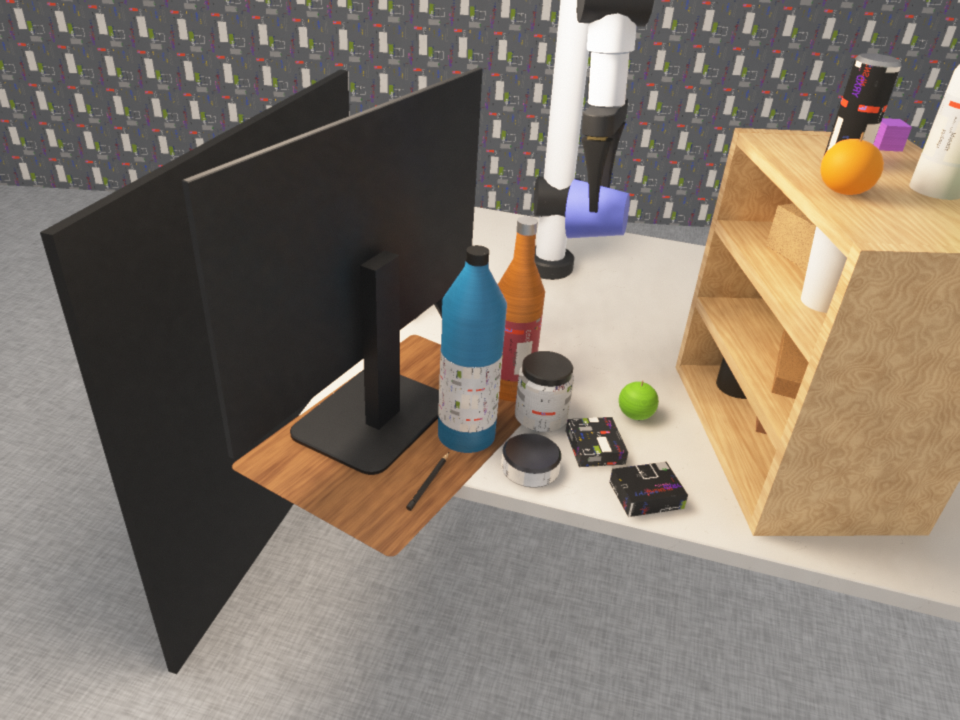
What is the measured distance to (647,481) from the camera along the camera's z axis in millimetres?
1065

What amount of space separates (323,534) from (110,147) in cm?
243.6

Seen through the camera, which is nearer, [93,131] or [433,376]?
[433,376]

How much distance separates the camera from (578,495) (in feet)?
3.525

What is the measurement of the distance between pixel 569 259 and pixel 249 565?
1.044 meters

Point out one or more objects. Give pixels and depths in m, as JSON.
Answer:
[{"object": "bottle", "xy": [521, 307], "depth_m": 1.143}, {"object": "cup", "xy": [600, 220], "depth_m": 1.083}]

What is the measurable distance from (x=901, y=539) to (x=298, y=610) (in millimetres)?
1255

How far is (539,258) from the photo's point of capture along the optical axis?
1.594 meters

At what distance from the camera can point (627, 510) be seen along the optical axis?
3.425 feet

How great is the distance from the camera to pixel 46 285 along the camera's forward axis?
9.347 feet

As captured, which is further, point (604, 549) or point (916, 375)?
point (604, 549)

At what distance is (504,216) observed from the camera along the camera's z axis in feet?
6.051

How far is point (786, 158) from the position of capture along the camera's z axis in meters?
1.014

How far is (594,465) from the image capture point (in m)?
1.124

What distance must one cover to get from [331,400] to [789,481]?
0.674 metres

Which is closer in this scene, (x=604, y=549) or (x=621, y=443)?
(x=621, y=443)

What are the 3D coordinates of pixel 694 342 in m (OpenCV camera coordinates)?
(0.366, -0.030, 1.303)

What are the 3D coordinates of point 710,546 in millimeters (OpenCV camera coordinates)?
(306, 247, 1013)
